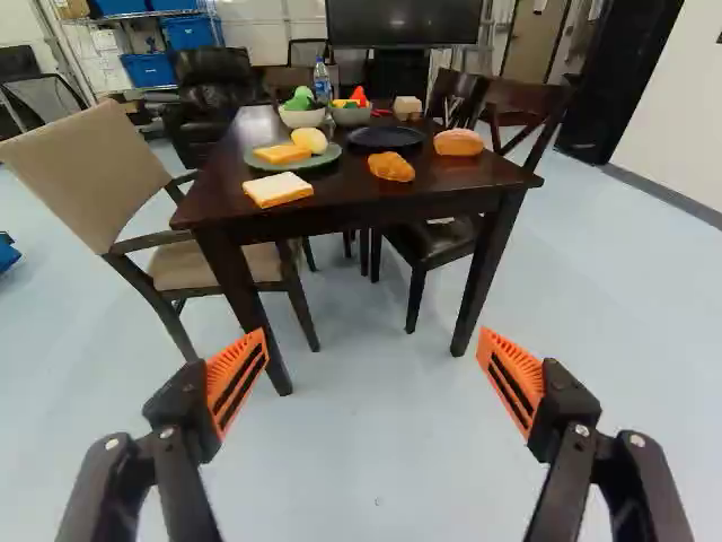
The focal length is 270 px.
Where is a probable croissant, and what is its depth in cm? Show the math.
Pixel: (459, 141)
Opposite edges: (433, 142), (483, 142)
Apparent span = 483 - 433 = 50 px
Actual span ~ 13.2 cm
Depth = focal length * actual span / apparent span = 270 * 13.2 / 50 = 71.3 cm
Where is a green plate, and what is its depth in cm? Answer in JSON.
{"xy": [332, 153], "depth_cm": 76.1}
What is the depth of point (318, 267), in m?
1.566
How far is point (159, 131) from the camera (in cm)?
343.2
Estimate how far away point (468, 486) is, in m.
0.807
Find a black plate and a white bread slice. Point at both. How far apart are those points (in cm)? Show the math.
Black plate: at (375, 138), depth ~ 88.6 cm
White bread slice: at (279, 189), depth ~ 54.5 cm
Offset across the image ~ 34.9 cm
Depth offset = 88.6 - 54.5 = 34.1 cm
Straight-line distance = sqrt(offset across the image**2 + depth offset**2) = sqrt(34.9**2 + 34.1**2) = 48.8 cm
